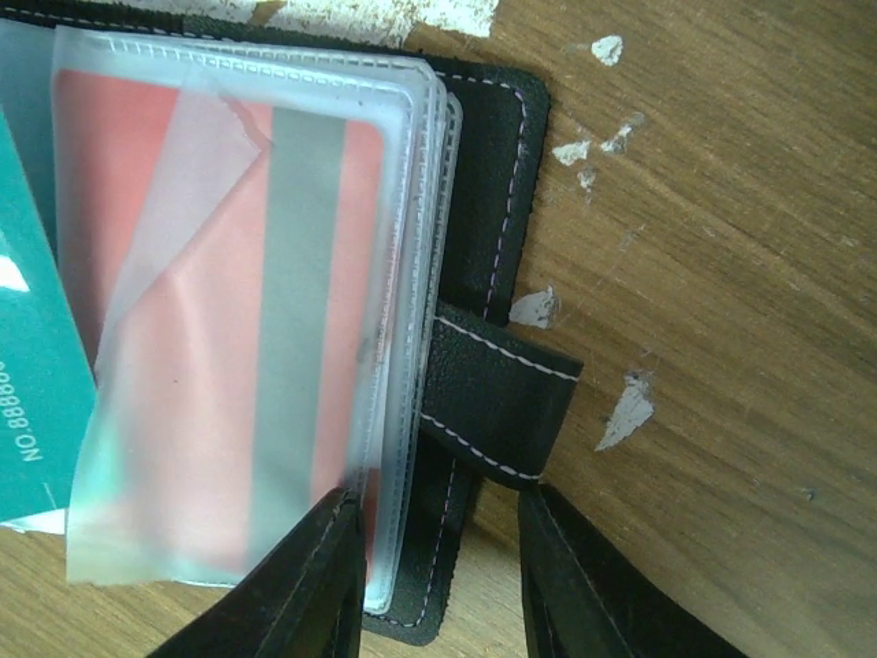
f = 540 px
<question>If this image had been mistakenly mirrored left-to-right, on which side of the red card @ (x=219, y=315) would the teal card @ (x=28, y=357) appear, left or right?</question>
<answer>right</answer>
<question>Suppose I flip the picture like a mirror. Where does the red card @ (x=219, y=315) land relative to the teal card @ (x=28, y=357): left or right?</question>
<answer>left</answer>
